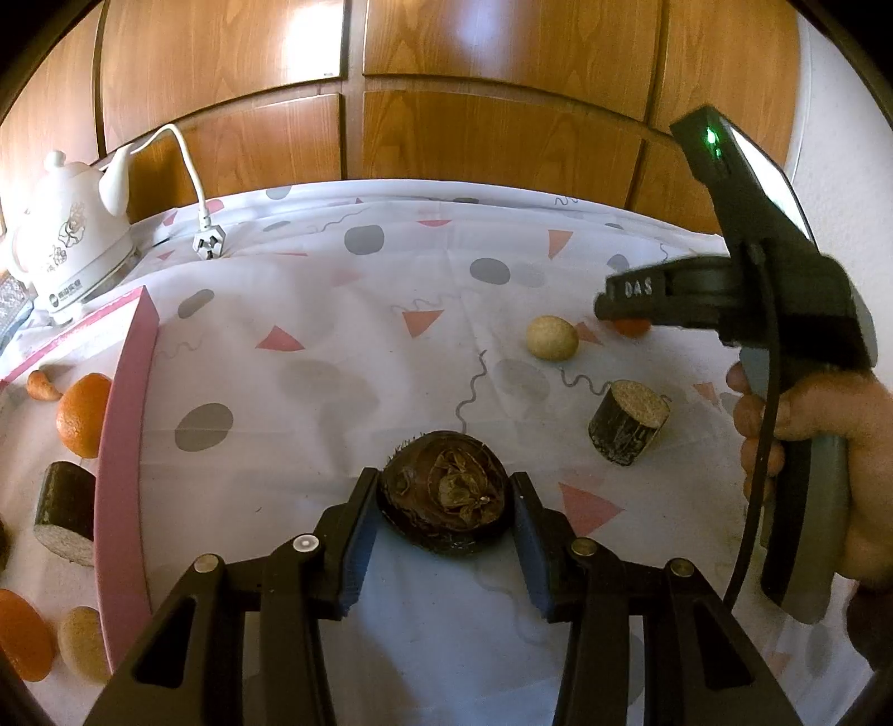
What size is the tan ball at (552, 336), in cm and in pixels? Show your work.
True size ~ 2.5 cm
Edges: (552, 315), (552, 362)
Apparent size = 362 - 315 = 47 px
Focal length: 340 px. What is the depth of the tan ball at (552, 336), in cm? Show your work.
Distance = focal length * true size / apparent size = 340 * 2.5 / 47 = 18.1 cm
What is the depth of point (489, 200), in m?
0.367
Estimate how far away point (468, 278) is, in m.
0.237
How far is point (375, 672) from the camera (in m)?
0.072
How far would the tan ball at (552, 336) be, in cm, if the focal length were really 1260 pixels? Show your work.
Distance = focal length * true size / apparent size = 1260 * 2.5 / 47 = 67.0 cm
